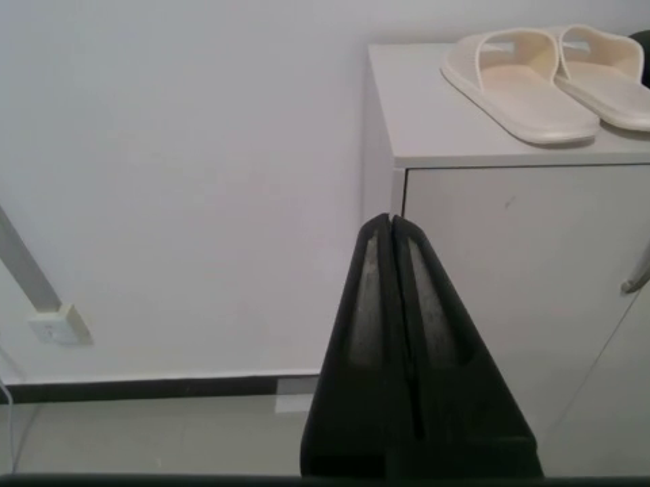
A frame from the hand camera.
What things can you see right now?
I can see a white cabinet, a pair of cream slippers, a wall with a socket box on it, the floor, and my black gripper.
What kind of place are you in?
I'm indoors, facing a plain white wall with a dark baseboard and a pale, shiny floor.
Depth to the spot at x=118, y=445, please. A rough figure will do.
101 cm
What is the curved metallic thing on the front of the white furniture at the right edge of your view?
It looks like a door handle.
